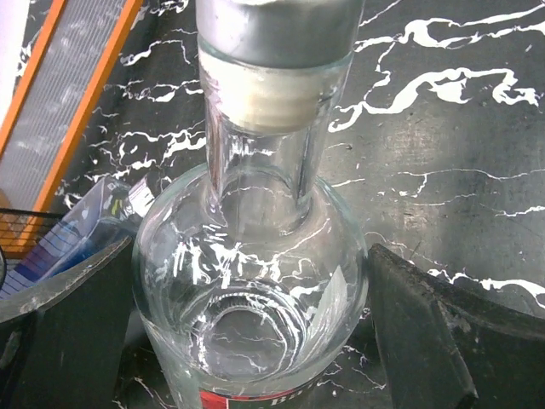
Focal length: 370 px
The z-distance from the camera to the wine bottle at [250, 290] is 10.5 centimetres.
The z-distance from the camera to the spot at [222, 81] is 7.3 centimetres.
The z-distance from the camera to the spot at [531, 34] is 21.6 centimetres.
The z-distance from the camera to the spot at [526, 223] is 20.3 centimetres.
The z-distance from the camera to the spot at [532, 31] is 21.7 centimetres.
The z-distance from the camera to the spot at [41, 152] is 46.0 centimetres.
